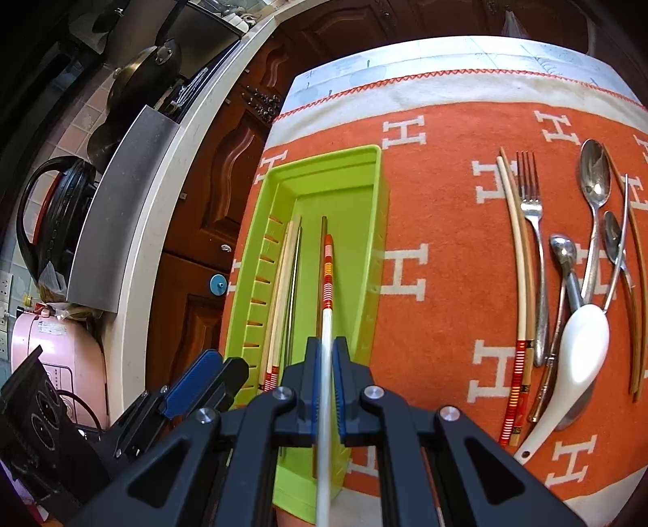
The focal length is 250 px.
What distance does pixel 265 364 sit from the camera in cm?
21.8

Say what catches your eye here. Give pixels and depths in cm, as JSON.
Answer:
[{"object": "white chopstick", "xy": [325, 389], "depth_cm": 10.7}, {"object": "orange cloth", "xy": [437, 194], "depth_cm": 18.2}, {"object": "green tray", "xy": [377, 227], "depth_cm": 16.7}]

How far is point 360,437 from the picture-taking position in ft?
0.220

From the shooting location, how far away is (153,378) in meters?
0.283

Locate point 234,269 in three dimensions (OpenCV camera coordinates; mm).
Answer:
(-107, -12, 281)

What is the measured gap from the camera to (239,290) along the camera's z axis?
0.668ft

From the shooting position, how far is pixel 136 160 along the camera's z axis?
0.914ft

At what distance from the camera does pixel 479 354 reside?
0.141 metres

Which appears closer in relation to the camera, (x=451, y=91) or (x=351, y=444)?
(x=351, y=444)

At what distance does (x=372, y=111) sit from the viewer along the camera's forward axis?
0.780ft

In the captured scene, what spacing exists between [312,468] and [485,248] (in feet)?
0.756

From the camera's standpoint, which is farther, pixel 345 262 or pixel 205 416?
pixel 345 262

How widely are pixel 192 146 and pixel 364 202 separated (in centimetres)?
30.6

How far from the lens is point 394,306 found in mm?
182

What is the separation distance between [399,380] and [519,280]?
0.115 m

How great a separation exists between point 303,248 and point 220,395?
0.153m

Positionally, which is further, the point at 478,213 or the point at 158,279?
the point at 158,279

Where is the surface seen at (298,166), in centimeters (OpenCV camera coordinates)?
(-2.4, -10.4, 21.0)
